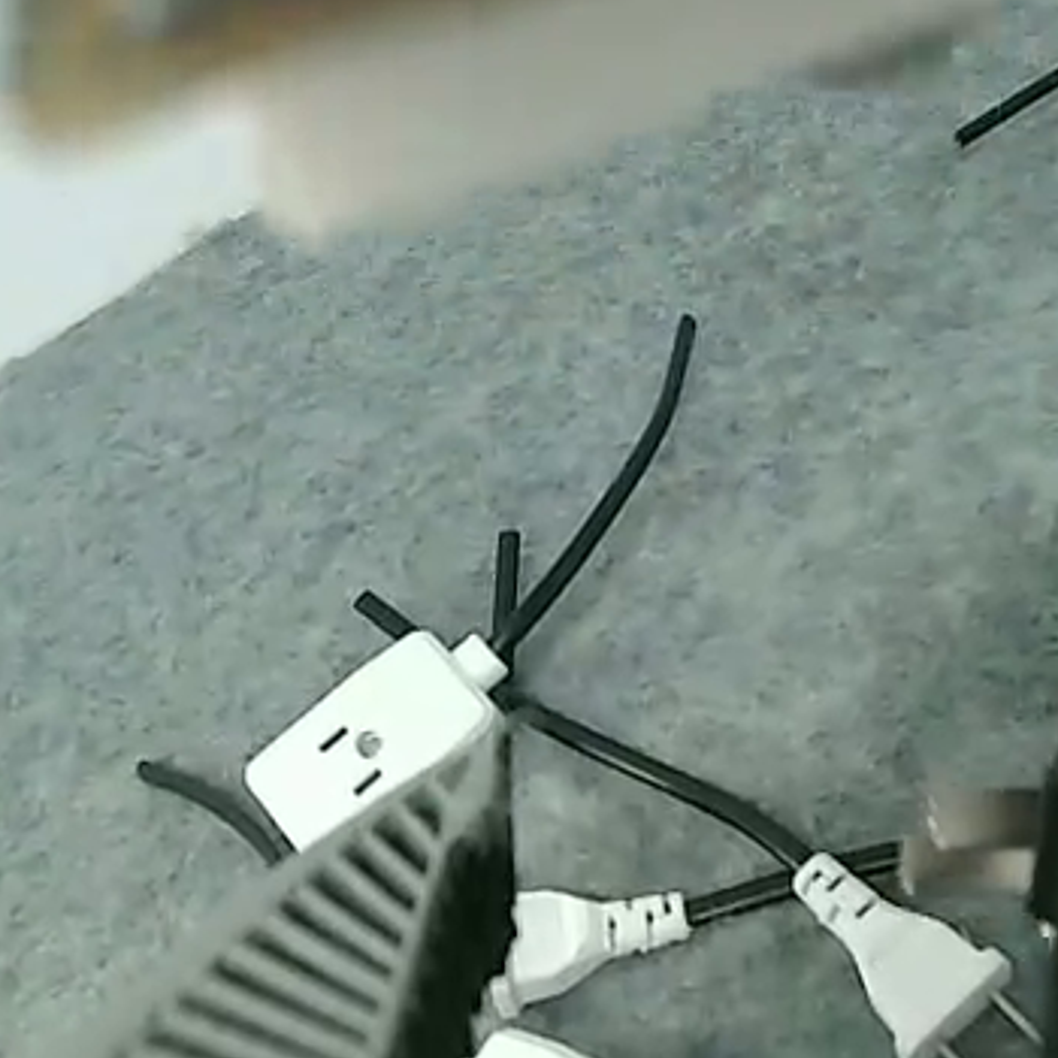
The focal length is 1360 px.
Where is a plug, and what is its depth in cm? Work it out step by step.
Pixel: (572, 935)
Endpoints: (561, 893), (596, 970)
Size in the image = sqrt((596 - 561)^2 + (970 - 893)^2) = 85 px
Physical size ≈ 1.6 cm
Distance from the camera = focal length * physical size / size in the image = 1360 * 1.6 / 85 = 25.6 cm
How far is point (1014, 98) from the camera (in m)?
0.39
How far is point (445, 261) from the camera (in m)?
0.43
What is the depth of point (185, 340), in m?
0.45
